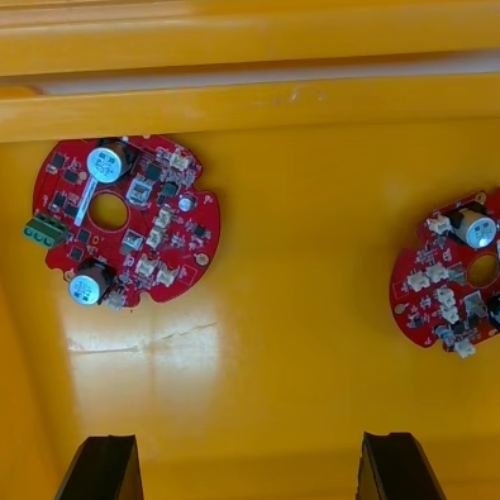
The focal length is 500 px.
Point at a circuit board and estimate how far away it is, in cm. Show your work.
Position in the image: (167, 234)
Edge pixels: (55, 226), (220, 216)
Span in the image = sqrt((220 - 55)**2 + (226 - 216)**2) = 165 px
True span ~ 8.0 cm
Depth = focal length * true span / span in the image = 500 * 8.0 / 165 = 24.2 cm
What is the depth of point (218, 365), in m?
0.288
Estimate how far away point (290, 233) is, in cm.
25.5
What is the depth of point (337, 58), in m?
0.168
